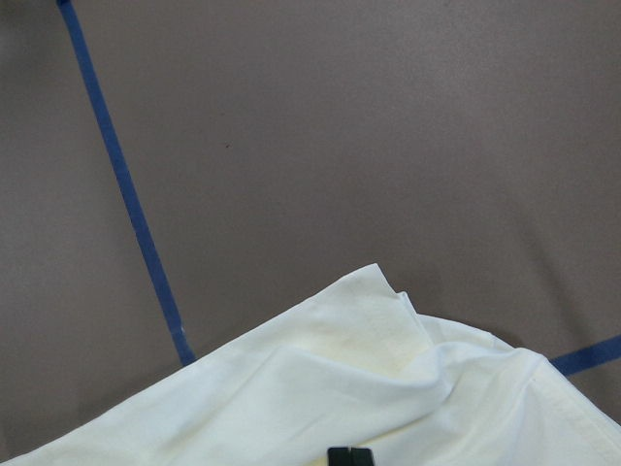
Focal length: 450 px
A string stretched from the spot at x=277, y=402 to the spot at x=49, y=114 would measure ten inches.
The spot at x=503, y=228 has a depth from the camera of nine inches.
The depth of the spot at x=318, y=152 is ten inches.
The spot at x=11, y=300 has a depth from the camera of twelve inches.
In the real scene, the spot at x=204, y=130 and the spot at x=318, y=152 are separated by three inches, point to point.
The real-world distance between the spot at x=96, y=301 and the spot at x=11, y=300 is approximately three inches.
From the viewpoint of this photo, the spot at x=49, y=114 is twelve inches away.
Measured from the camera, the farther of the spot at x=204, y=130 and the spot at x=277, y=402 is the spot at x=204, y=130.
